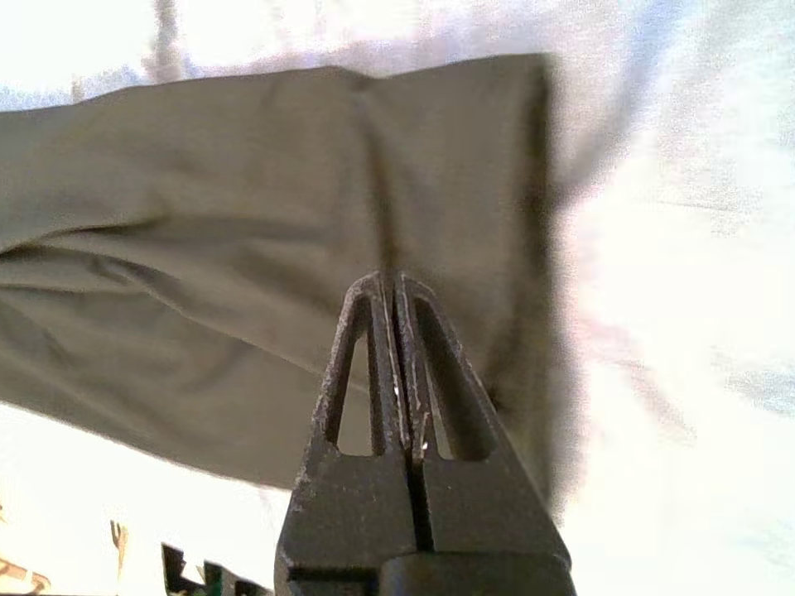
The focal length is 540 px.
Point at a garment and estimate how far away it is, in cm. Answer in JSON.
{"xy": [102, 251], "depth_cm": 27.8}
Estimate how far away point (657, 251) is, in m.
0.198
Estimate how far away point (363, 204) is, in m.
0.230
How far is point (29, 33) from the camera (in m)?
0.285
